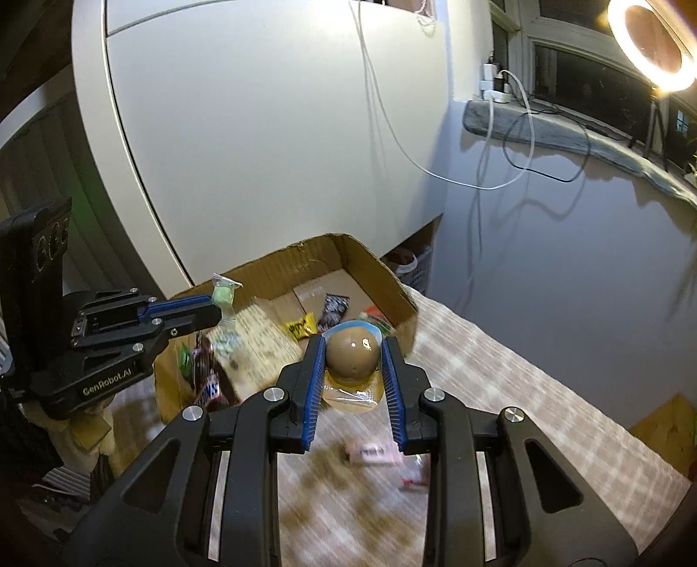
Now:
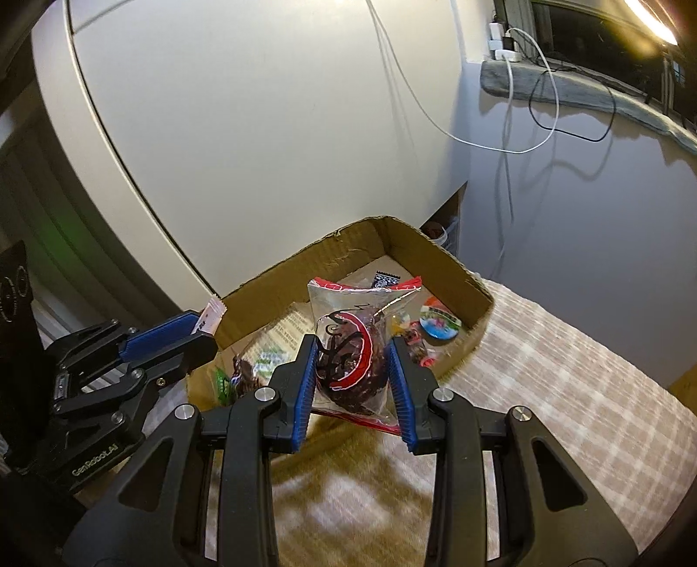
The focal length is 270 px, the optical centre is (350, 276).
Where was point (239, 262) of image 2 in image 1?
[216, 258]
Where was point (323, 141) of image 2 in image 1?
[302, 163]
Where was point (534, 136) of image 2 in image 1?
[508, 175]
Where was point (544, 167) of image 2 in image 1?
[516, 205]
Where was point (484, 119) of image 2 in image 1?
[463, 155]
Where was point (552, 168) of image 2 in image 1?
[523, 205]
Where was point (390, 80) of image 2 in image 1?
[371, 113]
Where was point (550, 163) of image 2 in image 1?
[522, 201]
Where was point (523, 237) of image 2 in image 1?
[491, 271]
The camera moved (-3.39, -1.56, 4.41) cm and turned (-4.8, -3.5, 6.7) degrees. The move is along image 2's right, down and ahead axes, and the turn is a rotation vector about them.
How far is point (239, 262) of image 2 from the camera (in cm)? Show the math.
Match in image 1: (216, 258)
Lens distortion: too large to triangulate
Depth by eye ≈ 29.5 cm
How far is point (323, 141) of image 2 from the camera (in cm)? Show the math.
Match in image 1: (302, 163)
Lens distortion: too large to triangulate
Depth by eye ≈ 30.2 cm
